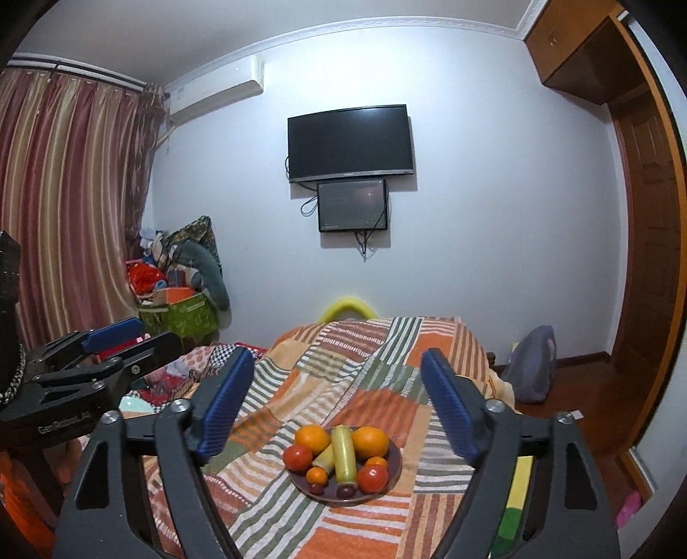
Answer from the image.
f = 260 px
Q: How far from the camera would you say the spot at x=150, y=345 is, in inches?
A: 4.7
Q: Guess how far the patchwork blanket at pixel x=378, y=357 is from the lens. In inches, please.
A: 28.4
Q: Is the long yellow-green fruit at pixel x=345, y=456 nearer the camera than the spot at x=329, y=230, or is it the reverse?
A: long yellow-green fruit at pixel x=345, y=456
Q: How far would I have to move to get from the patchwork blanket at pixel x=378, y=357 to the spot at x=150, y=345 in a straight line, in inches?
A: 26.2
